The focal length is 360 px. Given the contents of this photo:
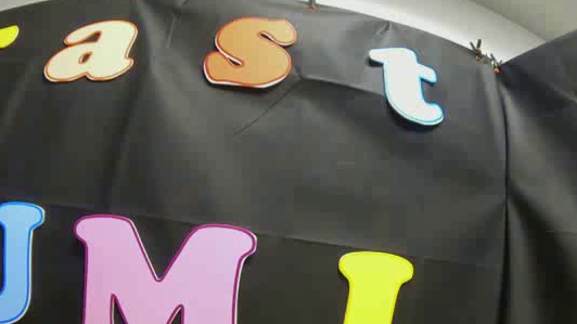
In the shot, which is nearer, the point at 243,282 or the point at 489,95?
the point at 243,282

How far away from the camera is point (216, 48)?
2.586ft

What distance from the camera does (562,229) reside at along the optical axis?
611mm

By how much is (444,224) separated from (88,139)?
806 mm

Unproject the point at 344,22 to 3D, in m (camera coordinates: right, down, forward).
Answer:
(0.153, -0.468, 0.919)

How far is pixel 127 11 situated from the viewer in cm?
81.7

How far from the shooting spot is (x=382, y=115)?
785mm

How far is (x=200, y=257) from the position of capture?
603 millimetres

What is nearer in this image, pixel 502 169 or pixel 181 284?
pixel 181 284

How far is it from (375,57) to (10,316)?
3.638ft

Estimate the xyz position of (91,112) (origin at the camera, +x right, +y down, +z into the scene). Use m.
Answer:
(-0.425, -0.155, 0.681)

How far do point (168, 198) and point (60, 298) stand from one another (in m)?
0.330

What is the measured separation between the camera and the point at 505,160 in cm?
83.5

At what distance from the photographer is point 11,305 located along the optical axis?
19.94 inches

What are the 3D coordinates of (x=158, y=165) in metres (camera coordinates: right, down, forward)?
(-0.253, -0.003, 0.656)

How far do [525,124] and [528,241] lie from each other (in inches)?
15.20

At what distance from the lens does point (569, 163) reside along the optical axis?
661 mm

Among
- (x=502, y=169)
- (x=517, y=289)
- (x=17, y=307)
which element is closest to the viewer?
(x=17, y=307)

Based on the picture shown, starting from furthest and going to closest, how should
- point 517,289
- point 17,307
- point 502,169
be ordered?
point 502,169
point 517,289
point 17,307

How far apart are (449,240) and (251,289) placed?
1.500ft

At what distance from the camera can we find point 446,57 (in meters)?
0.959

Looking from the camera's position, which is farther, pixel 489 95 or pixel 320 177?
pixel 489 95

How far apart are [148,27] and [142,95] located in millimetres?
259
